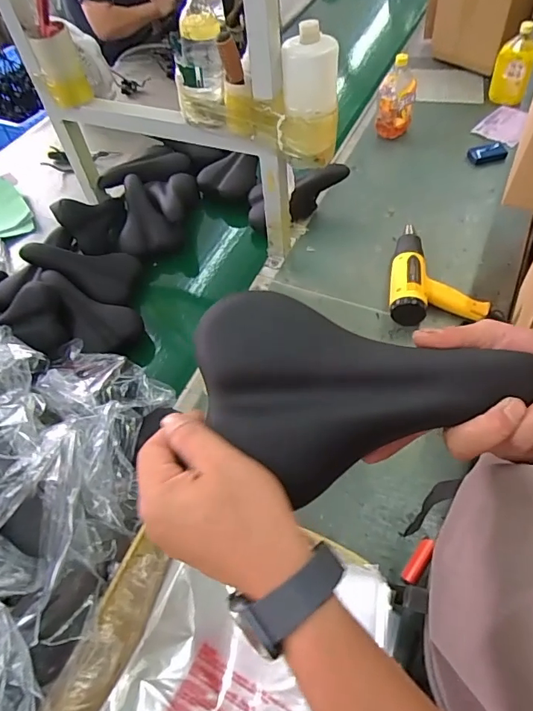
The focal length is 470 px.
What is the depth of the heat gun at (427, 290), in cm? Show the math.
Edge pixels: (402, 233), (488, 317)
Physical size ≈ 25.9 cm
Apparent size = √((488 − 402)² + (317 − 233)²) = 120 px
Distance = focal length × physical size / apparent size = 470 × 25.9 / 120 = 101.4 cm
